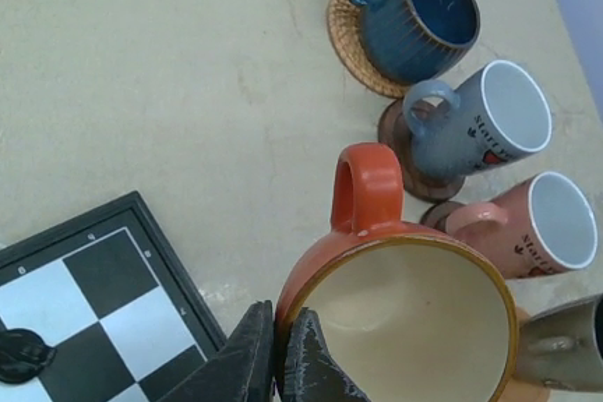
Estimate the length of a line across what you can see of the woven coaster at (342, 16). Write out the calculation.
Actual span ≈ 8.8 cm
Edges: (330, 5), (390, 97)
Span in the image = √((390 − 330)² + (97 − 5)²) = 110 px
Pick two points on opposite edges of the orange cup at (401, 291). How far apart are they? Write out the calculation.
Actual span ≈ 6.1 cm
Edges: (318, 241), (515, 362)
Span in the image = √((515 − 318)² + (362 − 241)²) = 231 px
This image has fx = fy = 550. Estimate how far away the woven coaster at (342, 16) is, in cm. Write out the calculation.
Depth = focal length × actual span ÷ span in the image = 550 × 8.8 ÷ 110 = 44.0 cm
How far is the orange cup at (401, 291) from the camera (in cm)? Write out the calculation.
Depth = focal length × actual span ÷ span in the image = 550 × 6.1 ÷ 231 = 14.5 cm
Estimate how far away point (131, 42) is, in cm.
34.0
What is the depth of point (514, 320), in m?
0.14
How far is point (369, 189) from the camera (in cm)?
13.1
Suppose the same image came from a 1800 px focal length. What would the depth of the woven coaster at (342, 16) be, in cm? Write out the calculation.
Depth = focal length × actual span ÷ span in the image = 1800 × 8.8 ÷ 110 = 144.0 cm
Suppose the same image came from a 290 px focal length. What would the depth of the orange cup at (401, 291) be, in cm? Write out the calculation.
Depth = focal length × actual span ÷ span in the image = 290 × 6.1 ÷ 231 = 7.7 cm
